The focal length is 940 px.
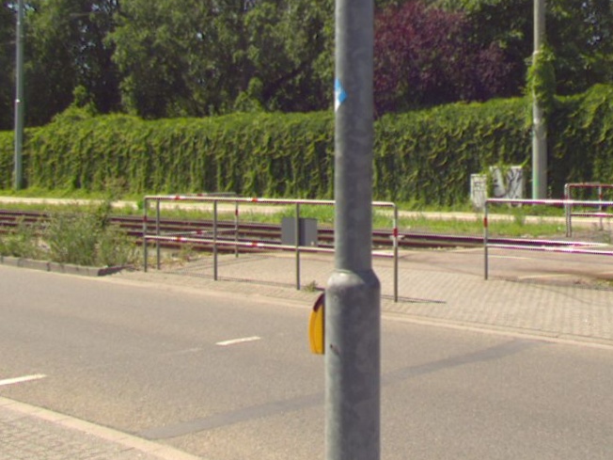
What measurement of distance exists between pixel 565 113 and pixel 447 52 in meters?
5.01

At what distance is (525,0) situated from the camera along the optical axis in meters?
27.1

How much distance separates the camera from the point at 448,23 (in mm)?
26857

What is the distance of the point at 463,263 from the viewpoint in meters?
13.1

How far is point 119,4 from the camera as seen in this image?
5203 cm

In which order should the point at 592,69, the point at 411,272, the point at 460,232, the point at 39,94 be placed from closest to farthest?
1. the point at 411,272
2. the point at 460,232
3. the point at 592,69
4. the point at 39,94

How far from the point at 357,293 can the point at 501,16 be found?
1913 centimetres

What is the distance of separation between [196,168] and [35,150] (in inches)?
409

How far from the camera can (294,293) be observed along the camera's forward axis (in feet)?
36.2

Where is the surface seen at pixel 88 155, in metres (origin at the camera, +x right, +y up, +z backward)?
(-8.51, 2.87, -37.17)

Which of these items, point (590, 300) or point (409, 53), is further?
point (409, 53)

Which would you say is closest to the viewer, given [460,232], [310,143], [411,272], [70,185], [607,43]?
[411,272]

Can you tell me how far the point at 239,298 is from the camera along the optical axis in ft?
35.8

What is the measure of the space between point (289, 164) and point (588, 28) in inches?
492

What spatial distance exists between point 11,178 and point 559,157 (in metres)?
25.8

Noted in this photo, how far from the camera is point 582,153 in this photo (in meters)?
22.9

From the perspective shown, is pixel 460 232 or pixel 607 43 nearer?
pixel 460 232

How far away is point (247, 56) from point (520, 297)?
108 feet

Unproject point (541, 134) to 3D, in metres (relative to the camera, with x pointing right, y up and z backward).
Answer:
(5.93, 2.35, -23.28)

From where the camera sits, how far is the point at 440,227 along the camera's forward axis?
20506 millimetres

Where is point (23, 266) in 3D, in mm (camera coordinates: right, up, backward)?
(-4230, -515, -14367)

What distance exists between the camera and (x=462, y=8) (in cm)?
2790

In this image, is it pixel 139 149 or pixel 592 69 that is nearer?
pixel 592 69
